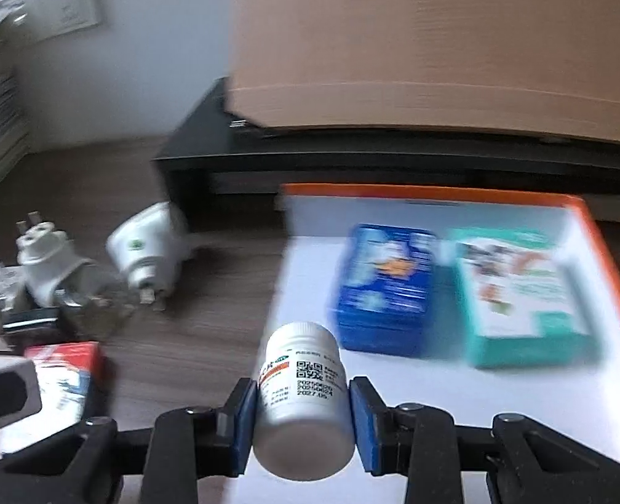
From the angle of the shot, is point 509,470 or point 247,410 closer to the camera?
point 509,470

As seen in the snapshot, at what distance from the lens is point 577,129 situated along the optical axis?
1.020 feet

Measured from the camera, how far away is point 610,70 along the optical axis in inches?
12.29

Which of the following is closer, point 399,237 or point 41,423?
point 41,423

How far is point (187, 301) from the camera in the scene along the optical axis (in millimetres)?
332

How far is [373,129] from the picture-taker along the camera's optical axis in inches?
13.77

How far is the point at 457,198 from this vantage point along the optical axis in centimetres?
33.0

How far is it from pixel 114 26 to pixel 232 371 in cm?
45.5

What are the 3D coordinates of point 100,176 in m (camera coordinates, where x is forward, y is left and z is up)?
(0.502, 0.248, 0.092)

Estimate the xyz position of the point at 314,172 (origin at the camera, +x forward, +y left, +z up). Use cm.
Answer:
(38.0, -0.4, 6.7)

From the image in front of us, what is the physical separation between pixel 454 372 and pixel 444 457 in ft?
0.673

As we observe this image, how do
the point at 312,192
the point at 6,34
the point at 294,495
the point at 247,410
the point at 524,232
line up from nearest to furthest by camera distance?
the point at 247,410, the point at 294,495, the point at 524,232, the point at 312,192, the point at 6,34

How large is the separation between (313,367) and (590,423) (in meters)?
0.198

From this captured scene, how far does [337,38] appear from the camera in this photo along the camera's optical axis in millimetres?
346

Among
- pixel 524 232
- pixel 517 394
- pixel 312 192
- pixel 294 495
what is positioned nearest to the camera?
pixel 294 495

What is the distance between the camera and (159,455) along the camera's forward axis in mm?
73

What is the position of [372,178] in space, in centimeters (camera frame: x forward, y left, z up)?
(36.3, -5.0, 5.9)

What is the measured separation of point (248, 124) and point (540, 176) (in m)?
0.237

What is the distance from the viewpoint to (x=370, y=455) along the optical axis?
9.6 cm

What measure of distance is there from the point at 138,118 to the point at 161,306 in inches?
13.41

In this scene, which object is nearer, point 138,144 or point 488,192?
point 488,192

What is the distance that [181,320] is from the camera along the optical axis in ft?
1.043

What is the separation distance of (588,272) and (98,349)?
0.344 m
